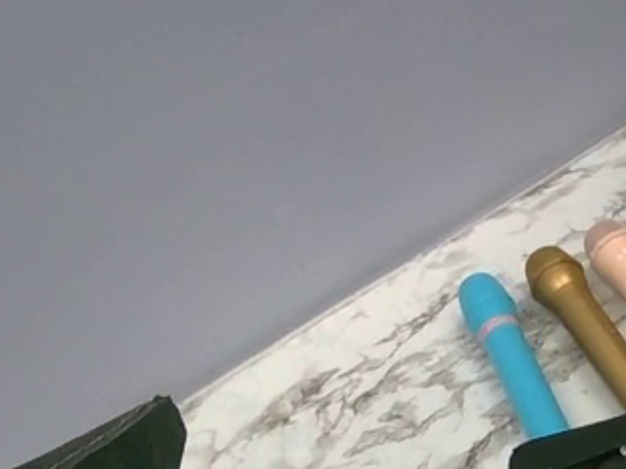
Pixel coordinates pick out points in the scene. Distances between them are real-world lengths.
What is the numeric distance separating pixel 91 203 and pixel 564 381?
0.400 metres

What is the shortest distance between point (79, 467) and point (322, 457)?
0.546m

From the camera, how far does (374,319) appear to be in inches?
29.27

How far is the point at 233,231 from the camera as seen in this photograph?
713 mm

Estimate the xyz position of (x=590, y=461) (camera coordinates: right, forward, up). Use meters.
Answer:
(0.072, 0.193, -0.059)

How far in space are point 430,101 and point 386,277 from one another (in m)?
0.177

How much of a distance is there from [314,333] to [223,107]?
230mm

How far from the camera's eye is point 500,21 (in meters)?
0.726

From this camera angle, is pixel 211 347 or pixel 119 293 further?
pixel 211 347

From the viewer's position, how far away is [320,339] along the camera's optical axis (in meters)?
0.754

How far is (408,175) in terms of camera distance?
2.485 feet

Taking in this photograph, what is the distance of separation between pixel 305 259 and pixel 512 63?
271mm

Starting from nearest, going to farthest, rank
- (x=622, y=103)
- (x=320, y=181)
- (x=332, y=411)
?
(x=332, y=411) < (x=320, y=181) < (x=622, y=103)

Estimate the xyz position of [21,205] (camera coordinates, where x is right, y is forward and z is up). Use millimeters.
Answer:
(-216, 638, 19)

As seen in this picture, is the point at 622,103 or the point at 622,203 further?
the point at 622,103

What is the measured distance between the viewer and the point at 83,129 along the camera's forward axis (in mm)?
632

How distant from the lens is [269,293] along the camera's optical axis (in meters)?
0.754

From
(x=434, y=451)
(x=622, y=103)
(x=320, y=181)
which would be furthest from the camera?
(x=622, y=103)

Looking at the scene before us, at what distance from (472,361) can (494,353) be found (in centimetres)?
4.8

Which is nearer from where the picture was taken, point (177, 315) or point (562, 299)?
point (562, 299)

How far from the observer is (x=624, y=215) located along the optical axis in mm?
719

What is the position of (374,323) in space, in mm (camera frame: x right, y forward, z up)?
(58, 741, -84)

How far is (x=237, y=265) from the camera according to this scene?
2.390 ft
